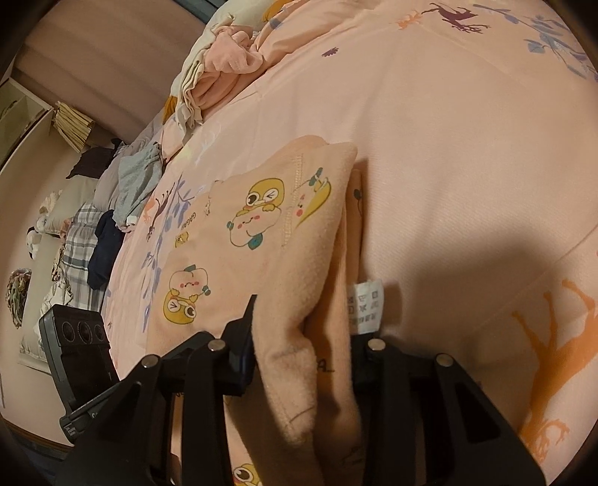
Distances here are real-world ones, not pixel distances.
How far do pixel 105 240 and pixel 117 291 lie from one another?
10.59 inches

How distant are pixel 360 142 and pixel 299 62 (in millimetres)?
249

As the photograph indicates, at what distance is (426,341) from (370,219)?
62 mm

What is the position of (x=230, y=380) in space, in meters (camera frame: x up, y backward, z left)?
(-0.046, -0.064, 0.023)

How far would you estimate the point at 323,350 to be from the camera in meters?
0.078

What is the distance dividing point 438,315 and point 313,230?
6.2 cm

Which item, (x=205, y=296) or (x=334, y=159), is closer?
(x=334, y=159)

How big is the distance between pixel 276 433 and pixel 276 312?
49mm

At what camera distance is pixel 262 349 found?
0.246 ft

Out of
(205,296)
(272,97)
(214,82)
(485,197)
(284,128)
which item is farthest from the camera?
(214,82)

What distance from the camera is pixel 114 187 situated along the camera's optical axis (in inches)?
29.59

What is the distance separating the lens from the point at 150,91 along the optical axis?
0.970 metres

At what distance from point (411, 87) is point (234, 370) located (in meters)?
0.194

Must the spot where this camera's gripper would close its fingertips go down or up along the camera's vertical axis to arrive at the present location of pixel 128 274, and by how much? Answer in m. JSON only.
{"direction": "down", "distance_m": 0.032}

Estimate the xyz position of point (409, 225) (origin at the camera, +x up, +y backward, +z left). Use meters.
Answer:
(0.008, -0.093, -0.049)

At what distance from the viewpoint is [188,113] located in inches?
16.25

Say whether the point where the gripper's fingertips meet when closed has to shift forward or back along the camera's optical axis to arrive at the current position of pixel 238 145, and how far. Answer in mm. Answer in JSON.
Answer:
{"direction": "forward", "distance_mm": 124}

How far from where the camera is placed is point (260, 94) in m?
0.292

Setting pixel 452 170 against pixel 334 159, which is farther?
pixel 334 159

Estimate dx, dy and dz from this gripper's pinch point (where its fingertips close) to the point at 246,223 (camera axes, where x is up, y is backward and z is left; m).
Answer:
(0.050, -0.014, 0.035)

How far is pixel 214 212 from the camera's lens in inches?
6.90

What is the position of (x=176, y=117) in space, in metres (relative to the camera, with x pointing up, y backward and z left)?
(0.298, -0.421, 0.288)

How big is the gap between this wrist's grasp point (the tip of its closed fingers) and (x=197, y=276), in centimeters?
7.8

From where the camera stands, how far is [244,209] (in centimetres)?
15.1

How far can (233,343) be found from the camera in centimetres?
8.0

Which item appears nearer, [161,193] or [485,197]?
[485,197]

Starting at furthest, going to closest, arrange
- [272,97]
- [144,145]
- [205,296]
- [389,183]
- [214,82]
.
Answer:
[144,145], [214,82], [272,97], [205,296], [389,183]
